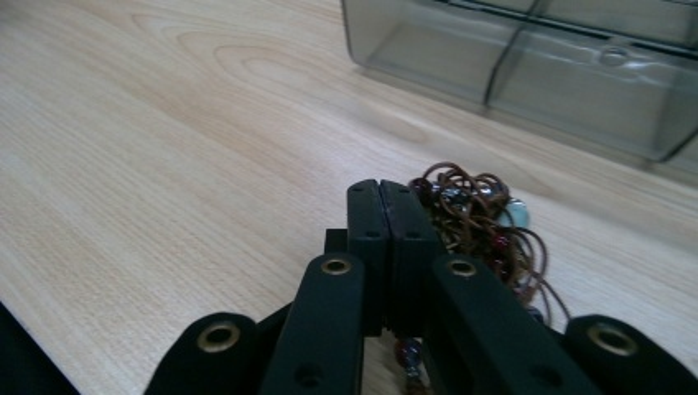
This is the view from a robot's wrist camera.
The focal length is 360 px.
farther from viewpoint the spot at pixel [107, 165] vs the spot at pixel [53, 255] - the spot at pixel [107, 165]
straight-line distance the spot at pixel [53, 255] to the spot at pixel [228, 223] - 6.6 cm
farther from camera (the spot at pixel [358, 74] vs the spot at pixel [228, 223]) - the spot at pixel [358, 74]
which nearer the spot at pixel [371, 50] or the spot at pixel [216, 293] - the spot at pixel [216, 293]
